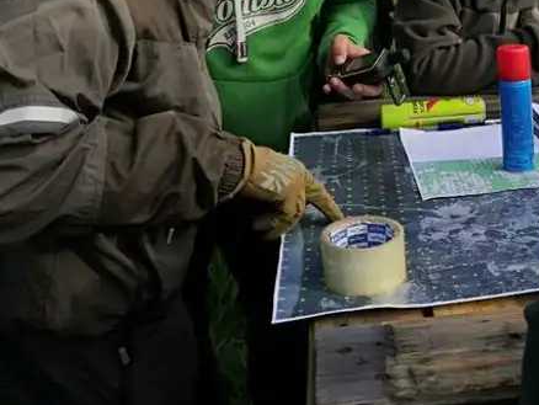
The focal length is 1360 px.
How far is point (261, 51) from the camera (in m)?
2.666
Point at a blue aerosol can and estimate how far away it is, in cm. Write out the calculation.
Pixel: (516, 107)
Endpoints: (513, 44), (519, 171)
Size in pixels = √((519 - 513)² + (171 - 44)²) = 127 px
Real size ≈ 21.5 cm
Depth = focal length × real size / size in pixels = 1360 × 21.5 / 127 = 230.2 cm
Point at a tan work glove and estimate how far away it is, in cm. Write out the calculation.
Pixel: (282, 190)
Endpoints: (241, 149), (336, 220)
Size in pixels = √((336 - 241)² + (220 - 149)²) = 119 px
Real size ≈ 18.3 cm
Depth = focal length × real size / size in pixels = 1360 × 18.3 / 119 = 209.1 cm
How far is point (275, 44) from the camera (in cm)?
267.4
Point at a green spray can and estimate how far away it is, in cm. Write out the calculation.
Pixel: (433, 112)
Endpoints: (382, 117), (486, 108)
Size in pixels = √((486 - 382)² + (117 - 108)²) = 104 px
Real size ≈ 19.8 cm
Depth = focal length × real size / size in pixels = 1360 × 19.8 / 104 = 258.9 cm
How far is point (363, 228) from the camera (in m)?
2.029
